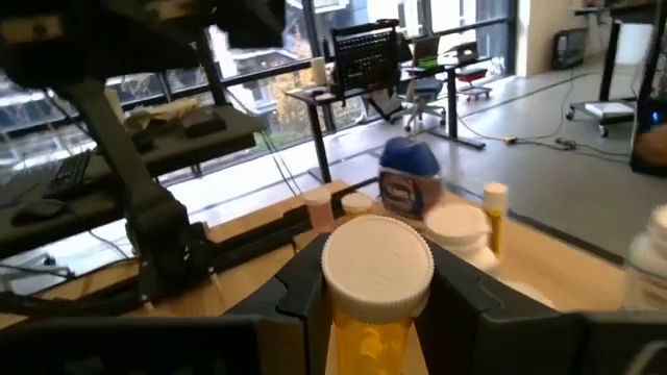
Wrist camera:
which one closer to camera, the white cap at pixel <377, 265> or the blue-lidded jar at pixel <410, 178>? The white cap is nearer the lens.
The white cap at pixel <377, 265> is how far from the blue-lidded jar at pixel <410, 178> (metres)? It's about 0.258 m.
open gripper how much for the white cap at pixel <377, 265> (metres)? Just about 0.025 m.
